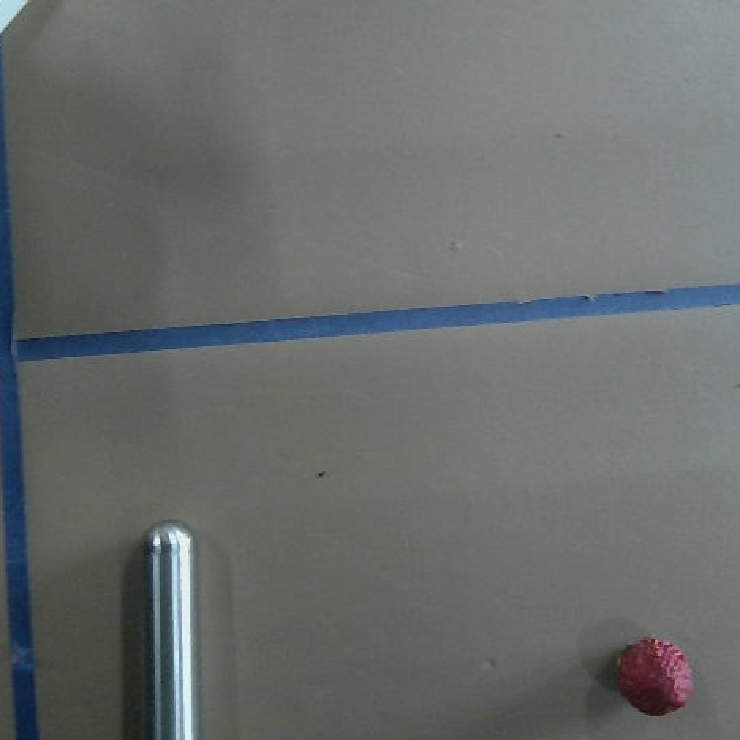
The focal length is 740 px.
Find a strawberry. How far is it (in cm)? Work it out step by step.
Location: (653, 668)
Edge pixels: (621, 693), (686, 661)
Apparent size = √((686 − 621)² + (693 − 661)²) = 72 px
Physical size ≈ 3.1 cm
Depth = focal length × physical size ÷ apparent size = 740 × 3.1 ÷ 72 = 31.9 cm
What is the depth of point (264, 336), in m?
0.333
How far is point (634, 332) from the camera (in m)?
0.342
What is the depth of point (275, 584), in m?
0.327
